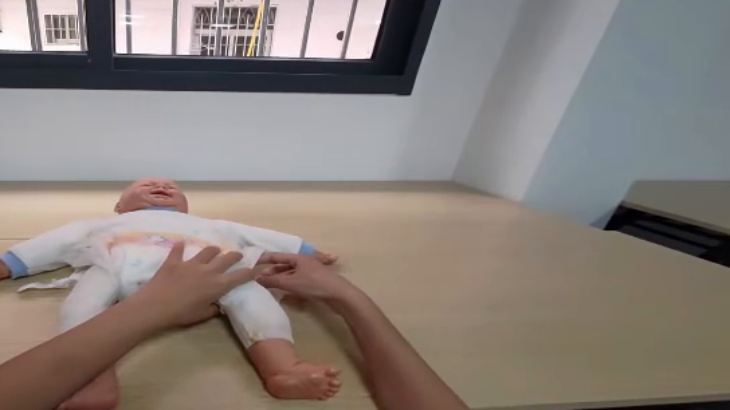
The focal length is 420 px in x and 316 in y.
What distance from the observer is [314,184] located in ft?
4.20

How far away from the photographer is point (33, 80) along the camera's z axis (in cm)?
70.2

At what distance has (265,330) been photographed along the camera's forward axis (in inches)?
15.30

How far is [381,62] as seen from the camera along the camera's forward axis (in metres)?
1.10

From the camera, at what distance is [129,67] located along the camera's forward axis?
81.8 cm

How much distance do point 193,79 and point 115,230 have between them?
24.44 inches

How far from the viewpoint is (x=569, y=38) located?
3.533 ft

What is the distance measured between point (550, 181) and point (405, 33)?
545 mm

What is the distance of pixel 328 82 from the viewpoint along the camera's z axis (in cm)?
105.6

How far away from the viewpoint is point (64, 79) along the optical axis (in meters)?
0.74

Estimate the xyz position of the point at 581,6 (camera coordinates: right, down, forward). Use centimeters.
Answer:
(36.3, -49.2, 104.8)

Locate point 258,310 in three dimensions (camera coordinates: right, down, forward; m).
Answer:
(-0.095, 0.136, 0.411)

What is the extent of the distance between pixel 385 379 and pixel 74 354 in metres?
0.25

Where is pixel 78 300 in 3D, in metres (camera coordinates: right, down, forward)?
(-0.261, 0.127, 0.346)

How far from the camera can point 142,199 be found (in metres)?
0.56
